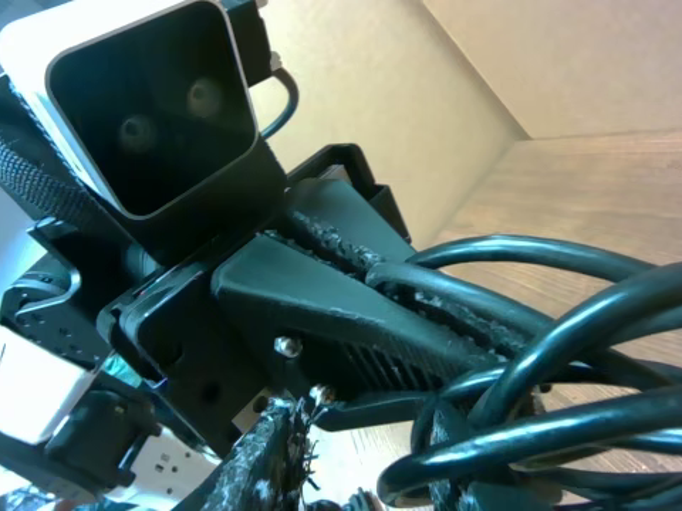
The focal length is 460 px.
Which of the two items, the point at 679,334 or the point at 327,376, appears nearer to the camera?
the point at 327,376

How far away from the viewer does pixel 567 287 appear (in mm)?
656

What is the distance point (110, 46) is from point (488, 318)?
92mm

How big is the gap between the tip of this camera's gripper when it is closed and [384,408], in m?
0.03

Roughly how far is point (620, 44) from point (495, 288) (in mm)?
421

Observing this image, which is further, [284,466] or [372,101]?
[372,101]

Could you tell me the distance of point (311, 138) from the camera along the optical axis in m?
1.01

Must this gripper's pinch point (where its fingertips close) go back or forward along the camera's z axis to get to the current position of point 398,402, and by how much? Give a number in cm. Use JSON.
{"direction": "forward", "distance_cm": 2.4}

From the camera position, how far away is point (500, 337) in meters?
0.10

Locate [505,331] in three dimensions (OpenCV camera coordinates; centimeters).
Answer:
(3.5, 1.6, 9.5)

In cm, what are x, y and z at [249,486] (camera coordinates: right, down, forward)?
(-1.2, 3.0, 6.2)

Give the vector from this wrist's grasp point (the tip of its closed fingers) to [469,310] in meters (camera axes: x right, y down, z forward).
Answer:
(0.021, -0.023, 0.004)

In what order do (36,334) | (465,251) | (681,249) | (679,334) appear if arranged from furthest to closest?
(681,249), (679,334), (36,334), (465,251)

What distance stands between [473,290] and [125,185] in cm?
8.1

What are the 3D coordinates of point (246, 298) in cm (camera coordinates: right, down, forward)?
(-2.3, 1.1, 11.5)

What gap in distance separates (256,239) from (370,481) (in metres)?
0.70

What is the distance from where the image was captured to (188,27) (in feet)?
0.32

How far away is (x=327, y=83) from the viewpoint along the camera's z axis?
98.9cm

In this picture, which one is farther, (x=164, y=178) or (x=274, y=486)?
(x=164, y=178)

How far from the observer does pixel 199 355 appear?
0.13 m

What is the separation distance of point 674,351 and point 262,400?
50.6cm

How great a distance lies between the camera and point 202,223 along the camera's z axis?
0.430ft

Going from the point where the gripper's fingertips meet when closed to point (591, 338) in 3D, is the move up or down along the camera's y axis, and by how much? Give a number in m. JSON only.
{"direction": "up", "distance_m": 0.020}

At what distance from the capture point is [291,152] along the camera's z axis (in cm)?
100.4

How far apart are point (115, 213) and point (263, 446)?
0.234 ft

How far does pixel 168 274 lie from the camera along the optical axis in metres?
0.13

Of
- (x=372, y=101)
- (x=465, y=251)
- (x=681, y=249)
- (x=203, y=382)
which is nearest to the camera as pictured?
(x=465, y=251)
